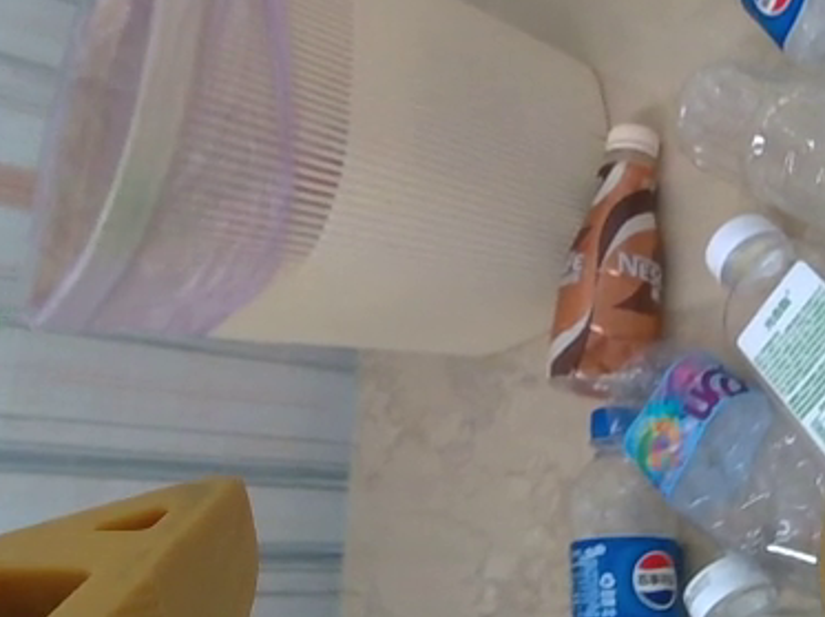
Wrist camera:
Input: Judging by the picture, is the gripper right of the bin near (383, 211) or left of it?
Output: Right.
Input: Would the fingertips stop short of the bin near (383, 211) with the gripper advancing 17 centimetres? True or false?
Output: True.
